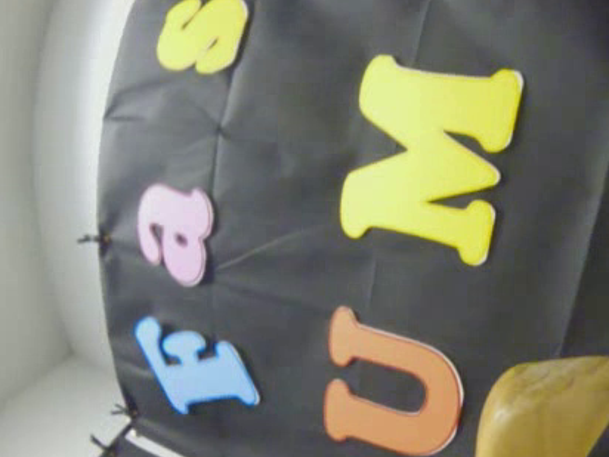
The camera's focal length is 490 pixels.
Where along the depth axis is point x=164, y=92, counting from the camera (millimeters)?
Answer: approximately 1005 mm
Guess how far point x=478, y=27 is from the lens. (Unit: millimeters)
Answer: approximately 677 mm
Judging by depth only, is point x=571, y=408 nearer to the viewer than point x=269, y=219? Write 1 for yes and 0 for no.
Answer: 1
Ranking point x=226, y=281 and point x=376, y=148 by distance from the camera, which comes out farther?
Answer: point x=226, y=281
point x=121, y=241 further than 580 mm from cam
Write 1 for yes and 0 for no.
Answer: 1
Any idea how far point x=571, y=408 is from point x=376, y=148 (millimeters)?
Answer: approximately 762 mm
